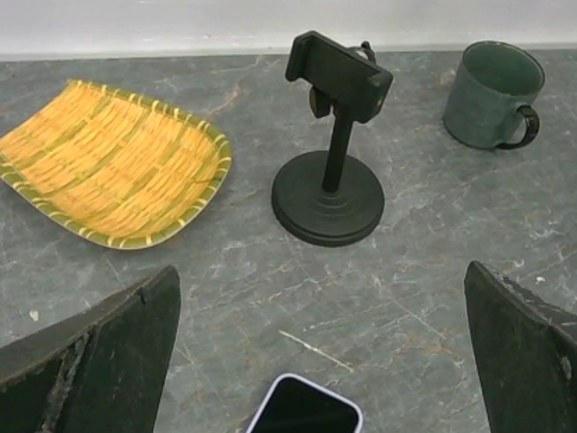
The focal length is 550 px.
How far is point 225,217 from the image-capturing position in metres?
0.527

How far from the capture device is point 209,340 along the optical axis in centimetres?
45.4

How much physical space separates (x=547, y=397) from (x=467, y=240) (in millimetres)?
458

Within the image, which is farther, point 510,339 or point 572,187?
point 572,187

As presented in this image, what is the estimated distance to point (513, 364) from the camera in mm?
108

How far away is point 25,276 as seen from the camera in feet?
1.569

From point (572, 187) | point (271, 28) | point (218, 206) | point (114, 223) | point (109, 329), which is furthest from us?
point (271, 28)

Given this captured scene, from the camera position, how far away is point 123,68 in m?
0.643

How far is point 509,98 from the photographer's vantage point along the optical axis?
1.745 feet

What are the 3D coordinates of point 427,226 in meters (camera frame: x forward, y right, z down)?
(0.536, 0.138, 0.010)

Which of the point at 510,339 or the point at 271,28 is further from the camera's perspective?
the point at 271,28

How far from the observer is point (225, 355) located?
447 mm

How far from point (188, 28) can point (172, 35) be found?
0.022 metres

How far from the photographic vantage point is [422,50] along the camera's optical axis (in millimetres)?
718

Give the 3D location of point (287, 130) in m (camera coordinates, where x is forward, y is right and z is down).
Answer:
(0.602, 0.000, -0.095)

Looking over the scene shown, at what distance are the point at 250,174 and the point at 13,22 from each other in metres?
0.333

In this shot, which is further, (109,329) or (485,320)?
(485,320)

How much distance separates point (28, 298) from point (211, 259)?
0.498ft

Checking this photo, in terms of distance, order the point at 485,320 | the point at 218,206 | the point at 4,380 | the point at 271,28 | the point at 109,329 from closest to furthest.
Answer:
the point at 4,380 → the point at 109,329 → the point at 485,320 → the point at 218,206 → the point at 271,28

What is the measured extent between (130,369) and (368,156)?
49.8 centimetres

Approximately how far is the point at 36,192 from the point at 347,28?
427 mm

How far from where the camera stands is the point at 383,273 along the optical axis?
1.643 feet

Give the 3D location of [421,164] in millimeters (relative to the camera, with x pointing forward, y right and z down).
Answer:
(586, 145, -56)
